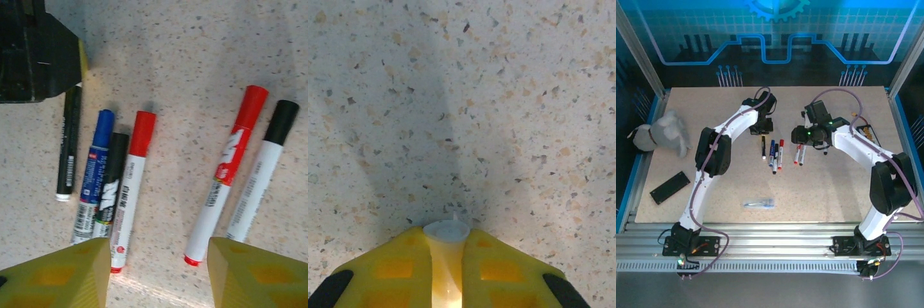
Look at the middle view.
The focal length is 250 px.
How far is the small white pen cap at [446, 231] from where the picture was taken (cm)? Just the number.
8.8
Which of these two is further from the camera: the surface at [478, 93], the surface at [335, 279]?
surface at [478, 93]
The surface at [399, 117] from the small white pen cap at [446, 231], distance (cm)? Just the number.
4.3
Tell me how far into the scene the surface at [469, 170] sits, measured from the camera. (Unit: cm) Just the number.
9.2
